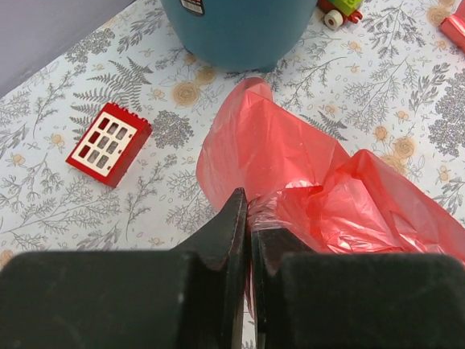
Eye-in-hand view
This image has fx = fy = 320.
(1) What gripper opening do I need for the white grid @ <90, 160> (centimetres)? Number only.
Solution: 5.4
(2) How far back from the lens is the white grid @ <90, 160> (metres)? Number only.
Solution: 0.404
